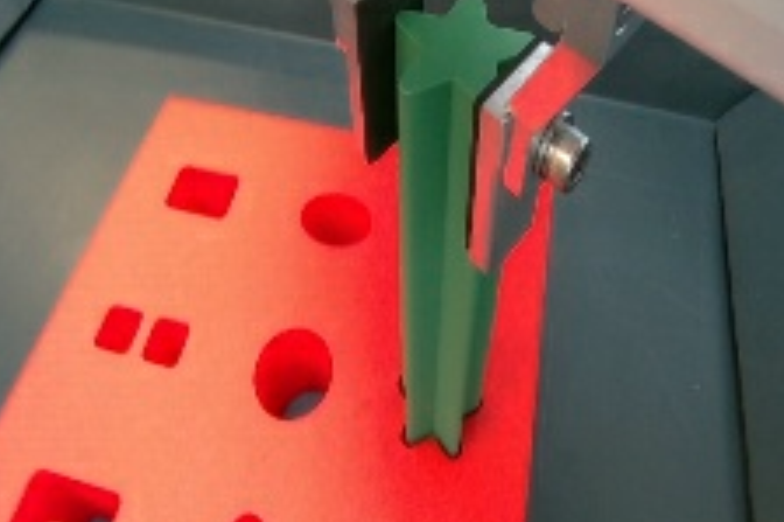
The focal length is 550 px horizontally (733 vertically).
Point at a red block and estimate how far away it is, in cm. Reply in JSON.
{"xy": [201, 502], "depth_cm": 22.4}
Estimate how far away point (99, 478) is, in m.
0.228
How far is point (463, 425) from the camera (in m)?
0.240
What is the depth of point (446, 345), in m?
0.196
